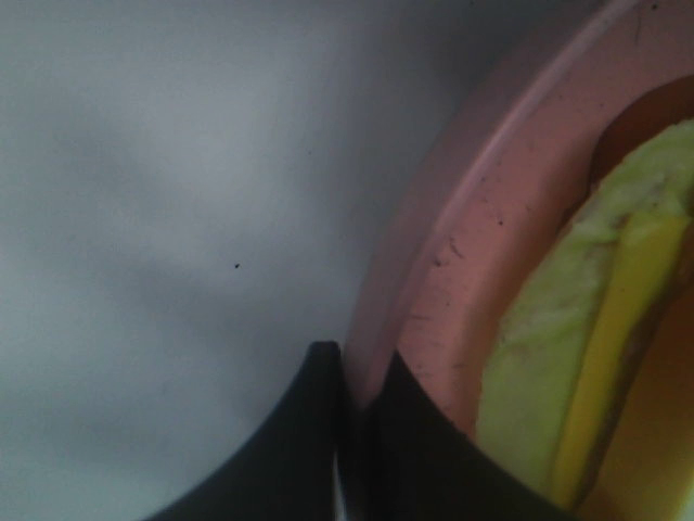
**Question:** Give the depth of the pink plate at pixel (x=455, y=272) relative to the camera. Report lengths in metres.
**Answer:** 0.12 m

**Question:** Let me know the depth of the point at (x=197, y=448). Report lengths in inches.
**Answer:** 9 in

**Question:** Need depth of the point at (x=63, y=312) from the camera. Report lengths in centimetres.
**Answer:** 18 cm

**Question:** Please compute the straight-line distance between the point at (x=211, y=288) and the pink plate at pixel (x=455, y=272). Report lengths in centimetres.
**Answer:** 11 cm

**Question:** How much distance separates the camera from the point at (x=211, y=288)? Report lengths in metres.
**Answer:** 0.20 m

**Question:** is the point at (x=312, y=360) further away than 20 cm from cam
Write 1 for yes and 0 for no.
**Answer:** 0

